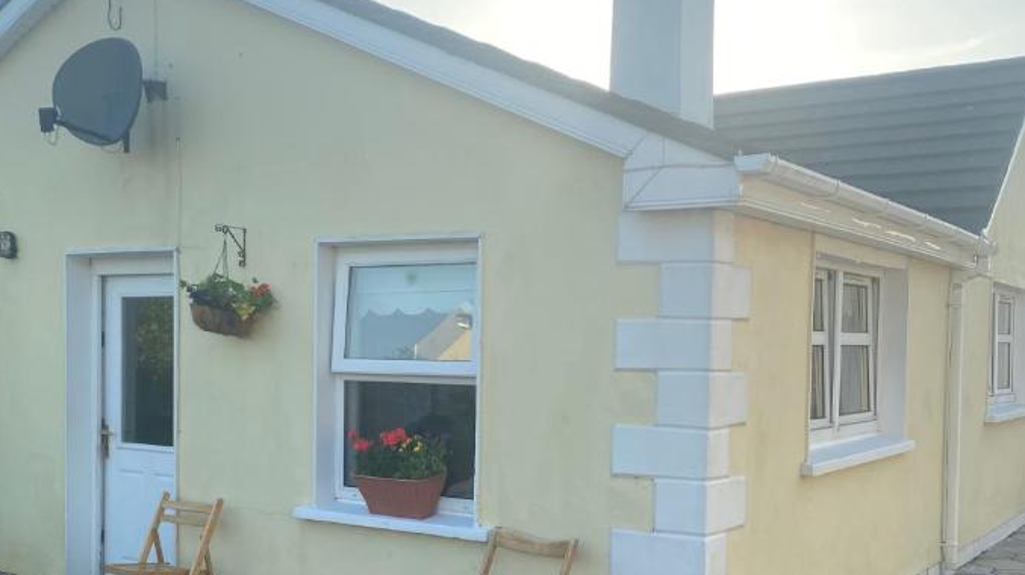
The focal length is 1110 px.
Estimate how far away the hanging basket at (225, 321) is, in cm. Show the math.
Edge pixels: (190, 314), (254, 324)
Real size ≈ 37.6 cm
Size in the image = √((254 - 190)² + (324 - 314)²) = 65 px
Depth = focal length · real size / size in the image = 1110 · 37.6 / 65 = 642.1 cm
